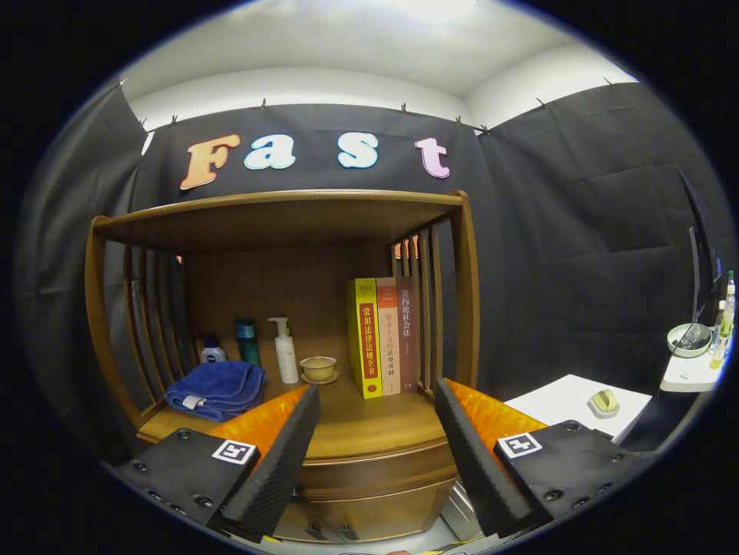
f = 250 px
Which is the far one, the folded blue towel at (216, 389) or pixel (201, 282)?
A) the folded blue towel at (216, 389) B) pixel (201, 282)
B
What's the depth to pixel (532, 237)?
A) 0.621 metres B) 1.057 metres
B
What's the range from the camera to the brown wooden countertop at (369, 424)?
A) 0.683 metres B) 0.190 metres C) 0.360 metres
C
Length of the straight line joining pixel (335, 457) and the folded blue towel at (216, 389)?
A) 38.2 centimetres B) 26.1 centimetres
B
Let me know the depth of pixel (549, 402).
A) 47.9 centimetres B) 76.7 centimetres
A
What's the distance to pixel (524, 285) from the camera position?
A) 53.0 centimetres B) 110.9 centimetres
B
